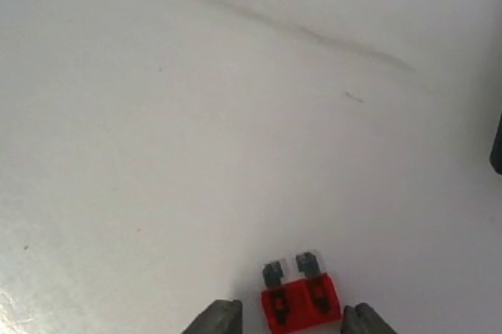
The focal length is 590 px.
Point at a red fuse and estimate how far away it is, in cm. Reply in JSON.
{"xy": [305, 303], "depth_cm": 14.8}
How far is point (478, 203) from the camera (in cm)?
14.6
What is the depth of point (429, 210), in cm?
14.7
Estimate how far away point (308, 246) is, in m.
0.148
